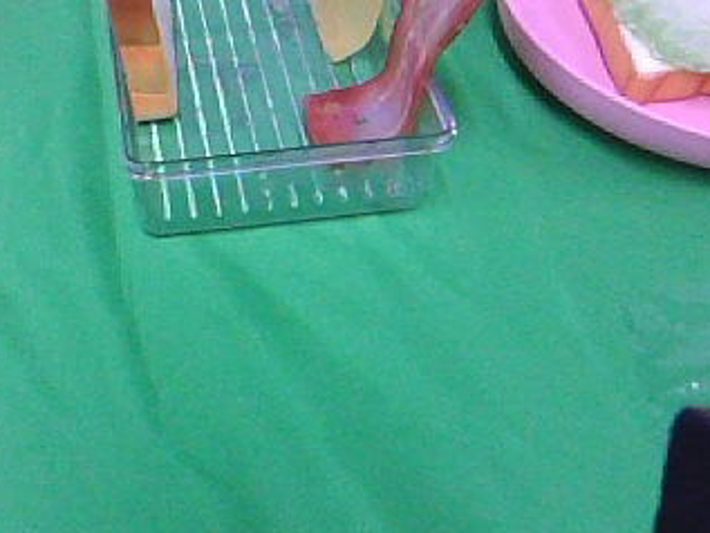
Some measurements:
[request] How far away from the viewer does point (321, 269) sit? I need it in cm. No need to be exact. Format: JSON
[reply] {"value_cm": 46}
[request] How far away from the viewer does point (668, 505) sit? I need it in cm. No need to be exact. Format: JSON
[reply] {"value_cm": 13}
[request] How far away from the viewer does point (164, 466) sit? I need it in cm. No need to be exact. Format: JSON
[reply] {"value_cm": 40}
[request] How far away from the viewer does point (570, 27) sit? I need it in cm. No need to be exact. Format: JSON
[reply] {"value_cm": 56}
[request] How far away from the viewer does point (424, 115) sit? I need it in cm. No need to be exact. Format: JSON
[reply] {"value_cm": 48}
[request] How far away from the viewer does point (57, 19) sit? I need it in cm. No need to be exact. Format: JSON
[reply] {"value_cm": 53}
